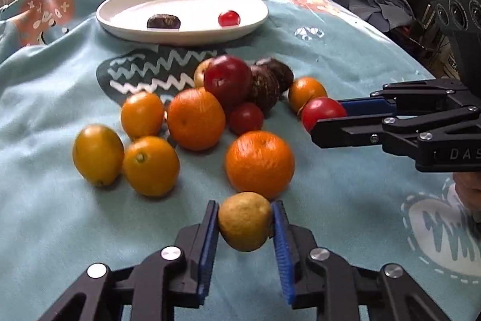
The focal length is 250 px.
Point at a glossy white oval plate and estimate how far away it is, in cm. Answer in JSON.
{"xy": [116, 9], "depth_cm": 30.5}
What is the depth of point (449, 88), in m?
0.139
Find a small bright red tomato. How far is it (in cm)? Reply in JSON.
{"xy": [229, 18], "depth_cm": 29.9}
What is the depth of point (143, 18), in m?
0.318
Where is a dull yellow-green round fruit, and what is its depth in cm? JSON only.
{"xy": [245, 227], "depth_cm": 10.3}
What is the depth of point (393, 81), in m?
0.310
